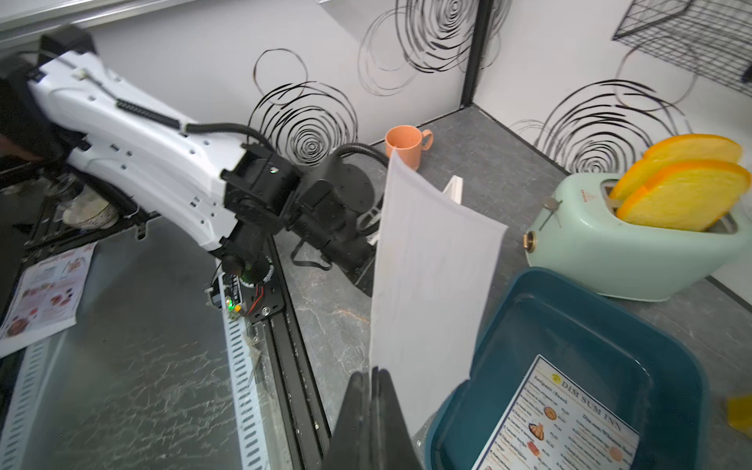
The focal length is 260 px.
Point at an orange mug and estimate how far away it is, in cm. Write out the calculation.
Location: (403, 139)
Opposite edges: (387, 132), (422, 150)
Size in pixels = √((422 − 387)² + (150 − 132)²) = 39 px
True size ≈ 9.7 cm
Distance from the camera = focal length × true size / size in pixels = 260 × 9.7 / 39 = 64.7 cm
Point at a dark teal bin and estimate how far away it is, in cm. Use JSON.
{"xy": [622, 359], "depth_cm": 41.4}
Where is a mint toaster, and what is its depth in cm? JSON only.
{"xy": [633, 261], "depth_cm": 38.6}
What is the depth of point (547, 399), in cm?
39.5
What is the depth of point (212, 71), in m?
0.553
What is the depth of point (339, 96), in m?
0.706
